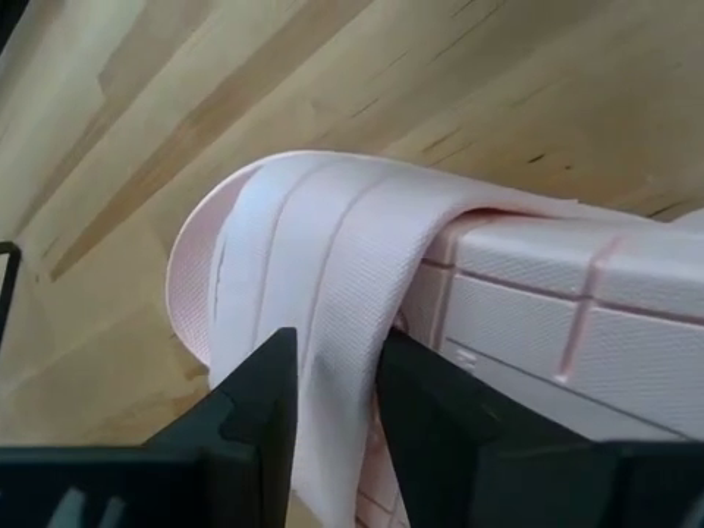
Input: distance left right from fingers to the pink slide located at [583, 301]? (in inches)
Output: Right: 1.7 inches
